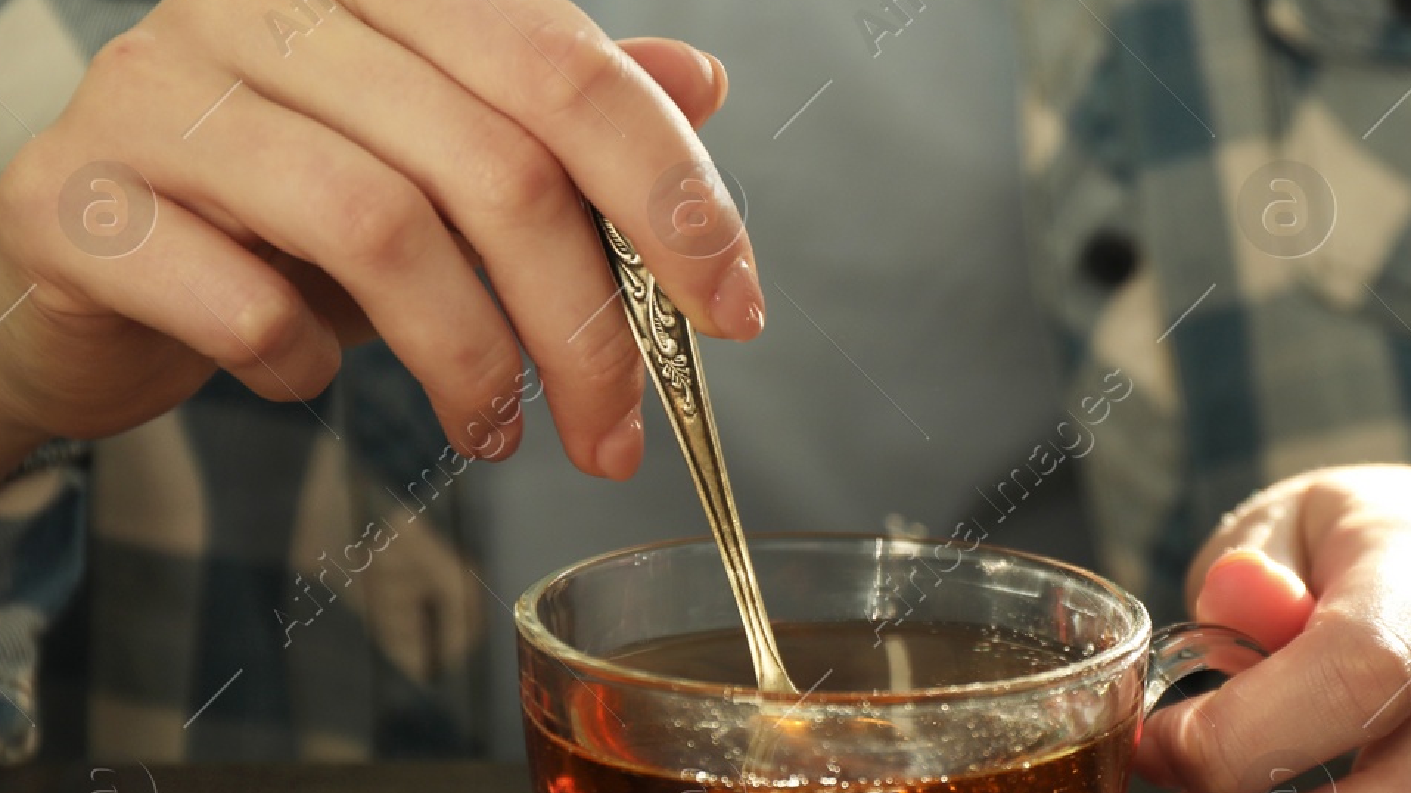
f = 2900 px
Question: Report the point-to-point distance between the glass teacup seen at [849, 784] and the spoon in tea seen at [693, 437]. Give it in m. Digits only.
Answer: 0.076

